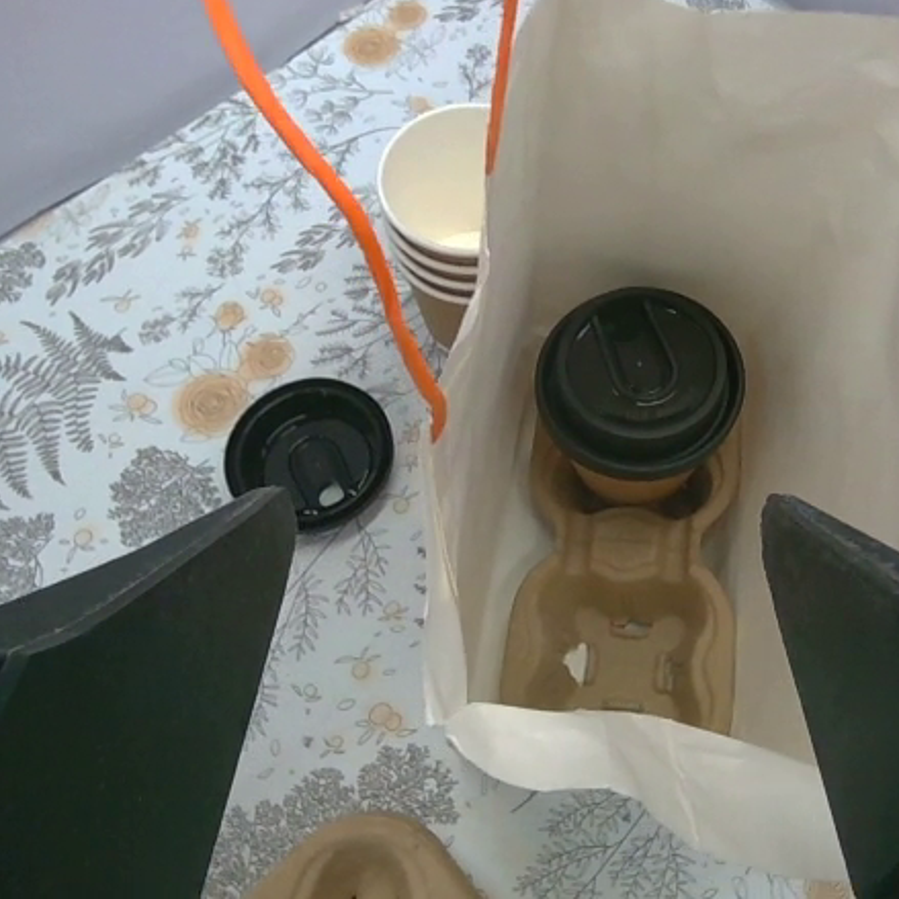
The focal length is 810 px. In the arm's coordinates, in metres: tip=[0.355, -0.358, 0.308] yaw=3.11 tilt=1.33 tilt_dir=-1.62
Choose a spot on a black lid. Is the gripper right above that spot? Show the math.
Black lid: at (641, 371)
Going straight down, the gripper lands at: (497, 690)
Gap right in the image ≈ 0.054 m
Gap up in the image ≈ 0.112 m
Image right, in the arm's axes = (cos(yaw), sin(yaw)) = (cos(3.11), sin(3.11)) = (-1.000, 0.032)
Image up, in the arm's axes = (-sin(yaw), cos(yaw)) = (-0.032, -1.000)
Move = gap right × image right + gap up × image up = 0.054 × (-1.000, 0.032) + 0.112 × (-0.032, -1.000) = (-0.058, -0.110) m
Target = tip + move = (0.355, -0.358) + (-0.058, -0.110) = (0.297, -0.468) m
Length of the move = √((-0.058)² + (-0.110)²) = 0.124 m
Lined up (within 0.02 m)? 0.124 ≥ 0.02, so no
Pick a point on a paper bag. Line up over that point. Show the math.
Paper bag: at (775, 166)
Going straight down, the gripper lands at: (497, 690)
Gap right in the image ≈ 0.088 m
Gap up in the image ≈ 0.149 m
Image right, in the arm's axes = (cos(yaw), sin(yaw)) = (cos(3.11), sin(3.11)) = (-1.000, 0.032)
Image up, in the arm's axes = (-sin(yaw), cos(yaw)) = (-0.032, -1.000)
Move = gap right × image right + gap up × image up = 0.088 × (-1.000, 0.032) + 0.149 × (-0.032, -1.000) = (-0.093, -0.146) m
Target = tip + move = (0.355, -0.358) + (-0.093, -0.146) = (0.262, -0.504) m
Length of the move = √((-0.093)² + (-0.146)²) = 0.173 m
Lined up already (within 0.02 m)? 0.173 ≥ 0.02, so no
